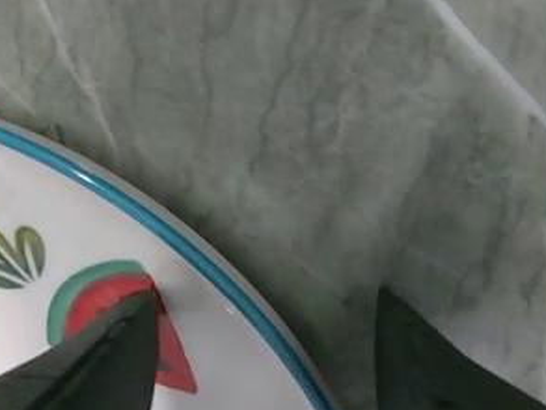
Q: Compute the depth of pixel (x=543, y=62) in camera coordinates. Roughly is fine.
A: Approximately 12 cm.
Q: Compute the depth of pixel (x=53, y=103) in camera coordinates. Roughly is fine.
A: Approximately 15 cm.
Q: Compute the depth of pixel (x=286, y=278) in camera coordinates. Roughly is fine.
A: Approximately 15 cm.
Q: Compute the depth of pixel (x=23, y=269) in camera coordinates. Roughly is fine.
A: Approximately 16 cm.
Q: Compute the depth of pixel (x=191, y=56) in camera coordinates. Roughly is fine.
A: Approximately 14 cm.
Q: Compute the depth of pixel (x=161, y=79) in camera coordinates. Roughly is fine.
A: Approximately 14 cm.
